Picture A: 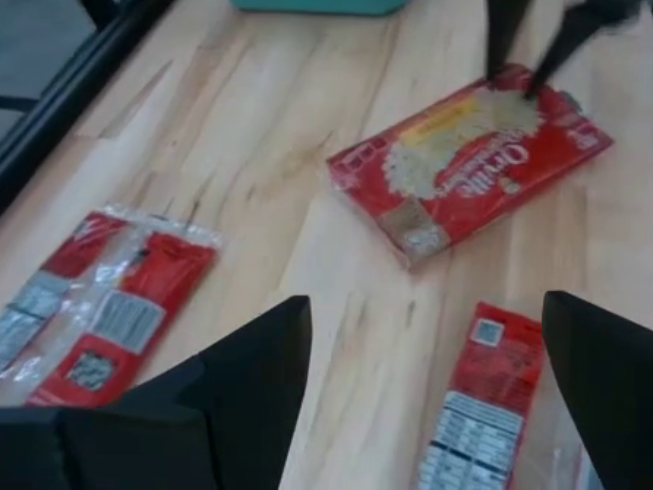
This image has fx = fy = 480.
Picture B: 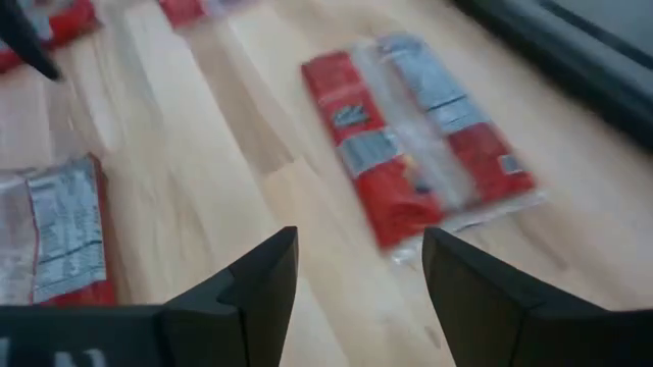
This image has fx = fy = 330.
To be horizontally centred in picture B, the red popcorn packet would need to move left.
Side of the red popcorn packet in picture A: right.
